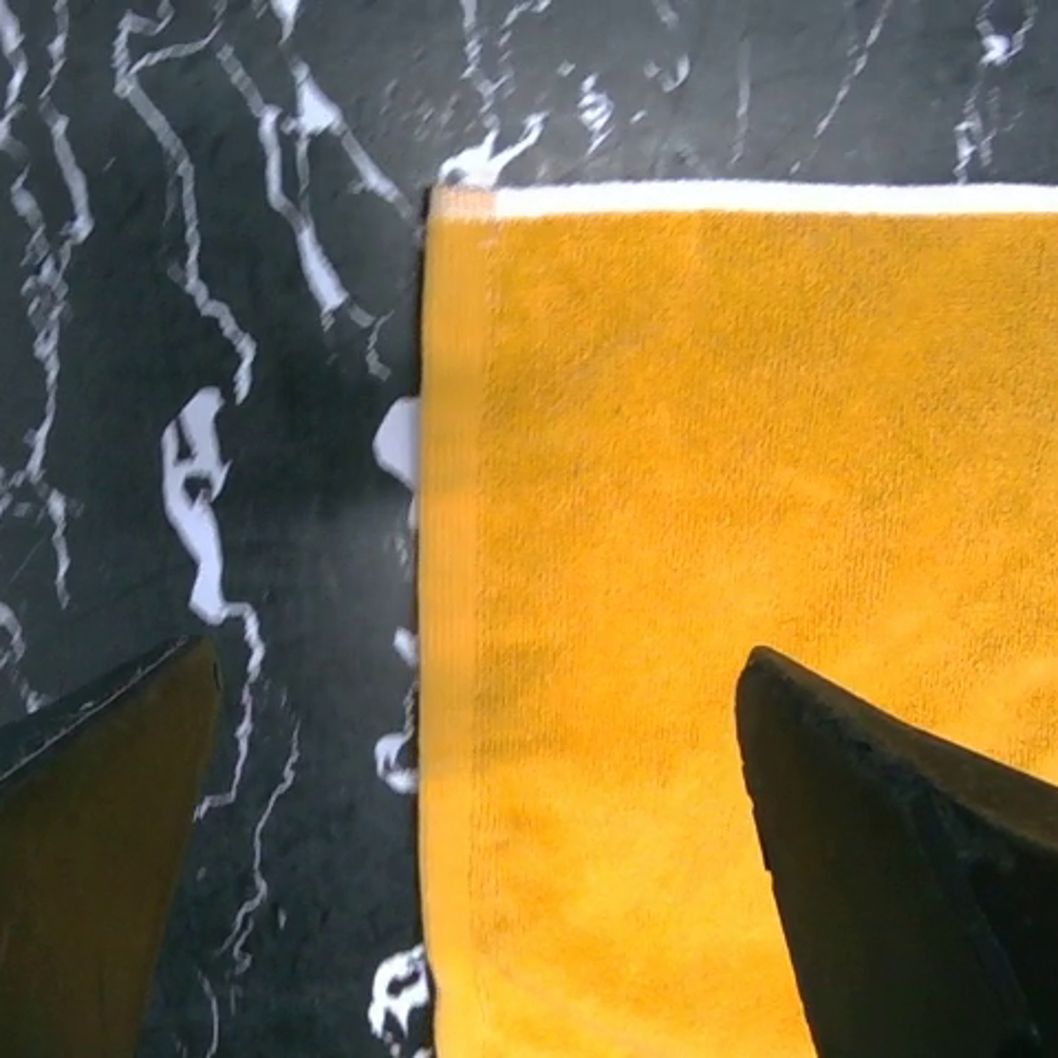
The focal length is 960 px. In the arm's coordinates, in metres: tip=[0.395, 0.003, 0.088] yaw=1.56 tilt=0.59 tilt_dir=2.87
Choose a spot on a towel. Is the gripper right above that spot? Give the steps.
Towel: pixel (984, 441)
Going straight down, the gripper lands at: (423, 526)
Error right in the image: about 0.136 m
Error up in the image: about 0.016 m
Image right, in the arm's axes = (cos(yaw), sin(yaw)) = (cos(1.56), sin(1.56)) = (0.011, 1.000)
Image up, in the arm's axes = (-sin(yaw), cos(yaw)) = (-1.000, 0.011)
Move = error right * image right + error up * image up = 0.136 * (0.011, 1.000) + 0.016 * (-1.000, 0.011) = (-0.015, 0.136) m
Target = tip + move = (0.395, 0.003) + (-0.015, 0.136) = (0.380, 0.139) m
Distance to move = sqrt((-0.015)^2 + 0.136^2) = 0.137 m
Lined up (within 0.02 m)? 0.137 >= 0.02, so no
